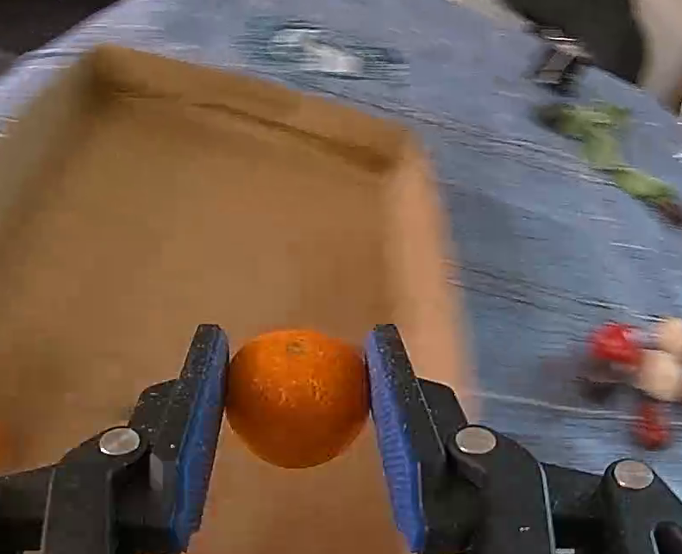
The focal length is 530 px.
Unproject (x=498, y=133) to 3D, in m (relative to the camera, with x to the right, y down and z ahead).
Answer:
(0.135, -0.118, 0.424)

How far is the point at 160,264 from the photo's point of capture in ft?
0.730

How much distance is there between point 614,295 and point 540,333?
91 millimetres

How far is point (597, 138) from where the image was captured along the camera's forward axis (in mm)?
484

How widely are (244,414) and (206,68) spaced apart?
0.754 ft

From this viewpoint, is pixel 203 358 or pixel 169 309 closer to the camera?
pixel 203 358

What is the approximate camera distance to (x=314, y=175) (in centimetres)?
30.0

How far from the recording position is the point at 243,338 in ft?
0.703

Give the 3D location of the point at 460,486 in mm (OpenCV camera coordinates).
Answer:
(18, 32, 74)

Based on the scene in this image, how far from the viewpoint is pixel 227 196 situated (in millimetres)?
265

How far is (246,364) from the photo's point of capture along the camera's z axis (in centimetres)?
11.2

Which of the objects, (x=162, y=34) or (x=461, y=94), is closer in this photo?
(x=162, y=34)

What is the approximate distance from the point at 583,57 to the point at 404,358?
57.6 cm

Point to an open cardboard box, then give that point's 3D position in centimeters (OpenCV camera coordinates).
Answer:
(146, 173), at (-10.0, -5.1, 25.5)

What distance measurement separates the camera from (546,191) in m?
0.387

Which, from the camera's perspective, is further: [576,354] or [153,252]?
[576,354]

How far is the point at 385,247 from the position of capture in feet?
0.930

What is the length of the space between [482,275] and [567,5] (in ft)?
4.192
